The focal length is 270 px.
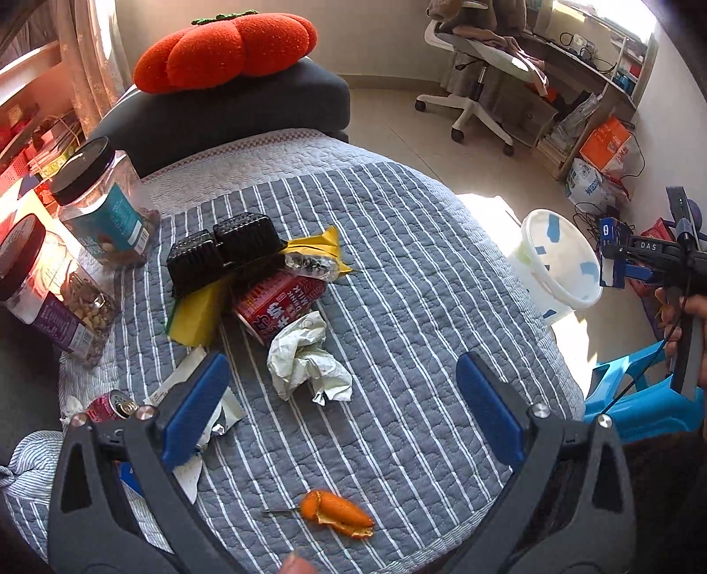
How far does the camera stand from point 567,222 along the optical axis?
37.2 cm

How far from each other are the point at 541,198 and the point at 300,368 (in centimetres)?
139.9

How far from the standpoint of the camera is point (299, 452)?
0.211 meters

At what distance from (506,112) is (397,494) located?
2116 mm

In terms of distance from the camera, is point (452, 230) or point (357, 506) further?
point (452, 230)

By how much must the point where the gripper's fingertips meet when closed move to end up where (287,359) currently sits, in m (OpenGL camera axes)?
(-0.044, -0.030, -0.082)

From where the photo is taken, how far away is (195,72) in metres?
0.280

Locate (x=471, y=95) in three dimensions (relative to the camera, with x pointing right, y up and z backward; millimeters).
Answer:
(689, 985, -1085)

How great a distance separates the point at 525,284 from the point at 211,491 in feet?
1.576

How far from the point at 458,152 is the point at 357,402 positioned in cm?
126.2

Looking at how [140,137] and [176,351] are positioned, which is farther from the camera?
[140,137]

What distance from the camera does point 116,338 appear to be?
0.240 m

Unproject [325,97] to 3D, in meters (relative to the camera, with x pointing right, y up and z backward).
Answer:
(-0.032, 0.348, -0.437)

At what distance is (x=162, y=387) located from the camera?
21.5 centimetres

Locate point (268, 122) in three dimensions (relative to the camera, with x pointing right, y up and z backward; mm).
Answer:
(-138, 294, -436)

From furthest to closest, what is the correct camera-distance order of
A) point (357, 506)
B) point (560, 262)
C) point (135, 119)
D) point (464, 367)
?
point (560, 262) > point (135, 119) > point (357, 506) > point (464, 367)

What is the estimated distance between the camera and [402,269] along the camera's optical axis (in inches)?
12.85

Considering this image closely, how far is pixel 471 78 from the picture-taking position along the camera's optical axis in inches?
45.84

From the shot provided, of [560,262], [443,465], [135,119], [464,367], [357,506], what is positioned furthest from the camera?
[560,262]

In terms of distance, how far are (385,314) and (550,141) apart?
164.7cm

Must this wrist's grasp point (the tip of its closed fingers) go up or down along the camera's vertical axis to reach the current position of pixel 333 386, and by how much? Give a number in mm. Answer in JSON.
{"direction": "down", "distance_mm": 57}

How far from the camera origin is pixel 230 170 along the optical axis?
387 millimetres

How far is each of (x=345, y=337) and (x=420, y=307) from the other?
93 millimetres

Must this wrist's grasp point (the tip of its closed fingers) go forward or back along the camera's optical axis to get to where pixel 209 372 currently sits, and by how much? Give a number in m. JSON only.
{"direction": "back", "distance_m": 0.038}

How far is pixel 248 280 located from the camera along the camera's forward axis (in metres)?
0.255

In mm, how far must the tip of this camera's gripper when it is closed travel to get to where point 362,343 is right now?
148

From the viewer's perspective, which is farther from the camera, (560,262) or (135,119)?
(560,262)
